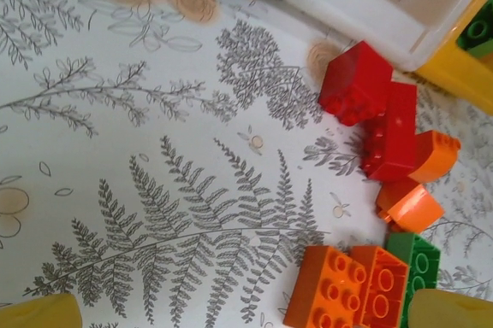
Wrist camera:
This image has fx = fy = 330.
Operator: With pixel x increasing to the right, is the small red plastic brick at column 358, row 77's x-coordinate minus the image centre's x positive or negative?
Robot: positive
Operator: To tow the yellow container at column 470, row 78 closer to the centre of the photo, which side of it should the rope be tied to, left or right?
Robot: left
